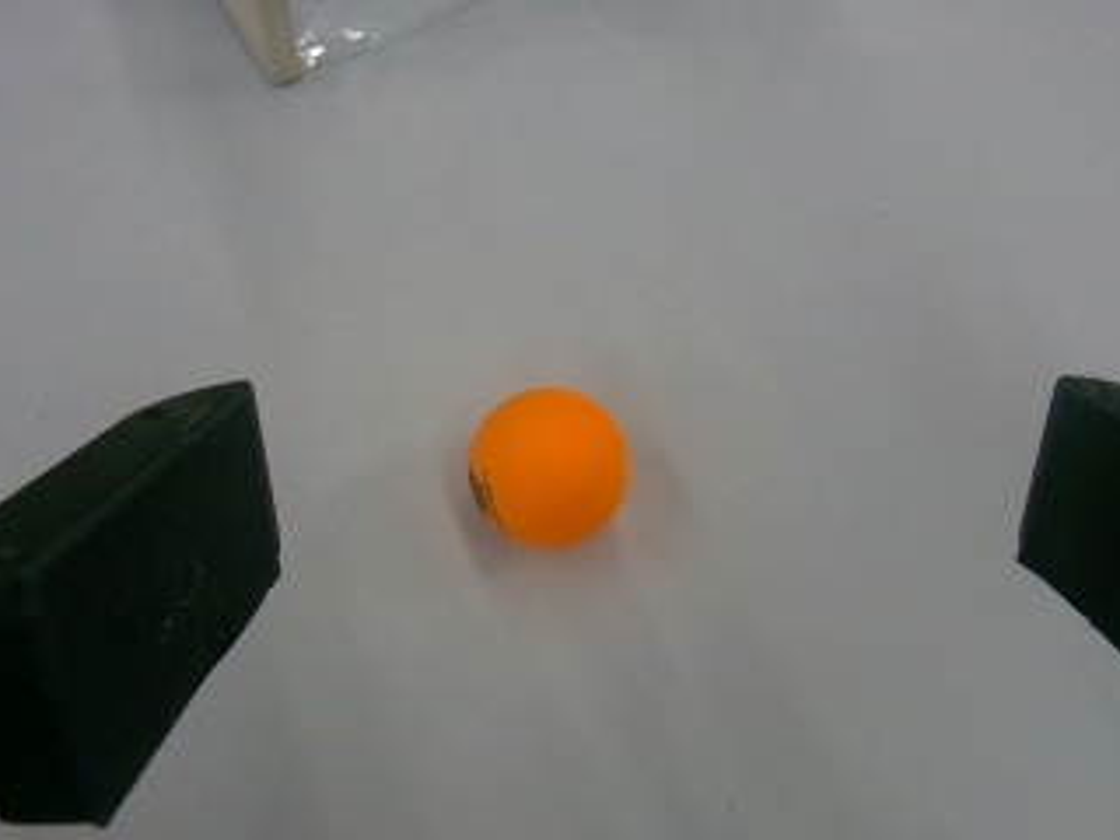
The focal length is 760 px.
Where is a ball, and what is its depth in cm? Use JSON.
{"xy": [547, 467], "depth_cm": 17.6}
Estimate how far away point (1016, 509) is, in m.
0.219
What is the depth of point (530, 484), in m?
0.176
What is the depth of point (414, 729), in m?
0.185
